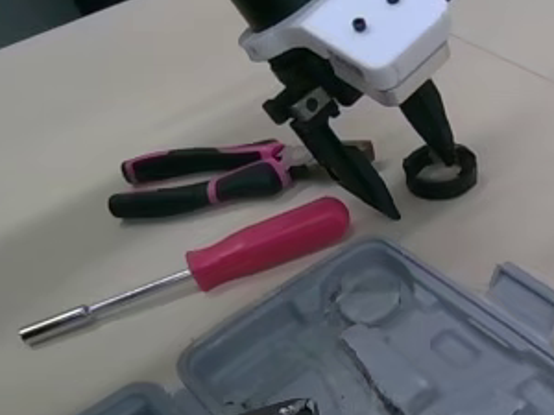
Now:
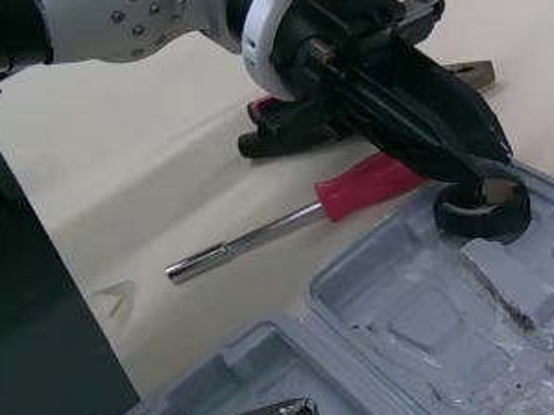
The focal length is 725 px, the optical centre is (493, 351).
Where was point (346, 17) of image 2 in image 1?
moved
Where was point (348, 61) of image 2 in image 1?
moved
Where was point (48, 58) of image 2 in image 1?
moved
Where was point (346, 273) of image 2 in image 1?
[224, 348]
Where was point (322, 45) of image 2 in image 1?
moved
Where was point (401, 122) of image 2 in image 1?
moved
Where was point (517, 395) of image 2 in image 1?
out of view
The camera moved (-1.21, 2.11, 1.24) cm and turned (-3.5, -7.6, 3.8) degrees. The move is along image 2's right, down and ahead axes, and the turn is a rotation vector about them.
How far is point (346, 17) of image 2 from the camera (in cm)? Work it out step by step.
In image 1: it moved, so can't triangulate
Depth ≈ 30.8 cm
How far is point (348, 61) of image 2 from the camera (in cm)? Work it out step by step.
In image 1: it moved, so can't triangulate
Depth ≈ 31.3 cm
